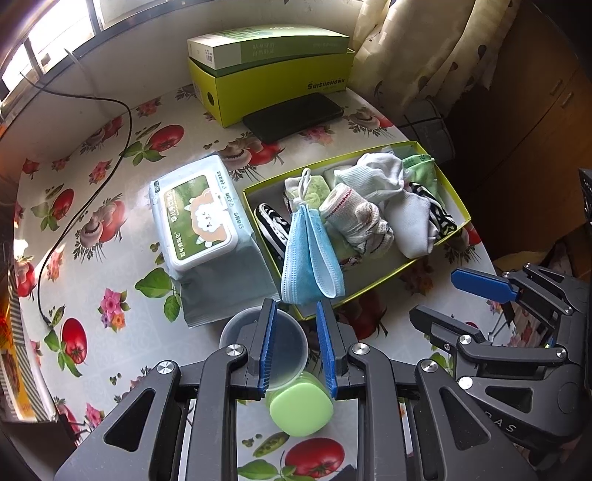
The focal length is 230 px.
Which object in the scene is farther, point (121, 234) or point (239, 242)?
point (121, 234)

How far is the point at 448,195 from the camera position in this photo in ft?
0.933

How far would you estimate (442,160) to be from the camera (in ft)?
1.990

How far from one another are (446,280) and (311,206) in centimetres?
21.4

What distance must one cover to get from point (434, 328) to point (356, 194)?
0.142 m

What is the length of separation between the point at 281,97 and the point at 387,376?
406 millimetres

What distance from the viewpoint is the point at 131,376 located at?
18.8 cm

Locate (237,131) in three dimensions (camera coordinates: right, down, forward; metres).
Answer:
(-0.091, -0.185, 0.319)

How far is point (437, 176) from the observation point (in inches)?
11.48

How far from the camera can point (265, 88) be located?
0.294m

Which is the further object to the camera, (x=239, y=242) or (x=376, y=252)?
(x=376, y=252)

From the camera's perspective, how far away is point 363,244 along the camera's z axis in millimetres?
210

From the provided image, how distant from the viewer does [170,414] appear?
50mm

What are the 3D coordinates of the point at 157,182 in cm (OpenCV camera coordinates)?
(-15.1, -7.2, 21.0)

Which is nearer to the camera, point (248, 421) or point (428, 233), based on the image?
point (248, 421)

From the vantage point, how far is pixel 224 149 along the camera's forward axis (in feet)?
0.996

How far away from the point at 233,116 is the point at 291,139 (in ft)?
0.338

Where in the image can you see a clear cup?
(288, 349)
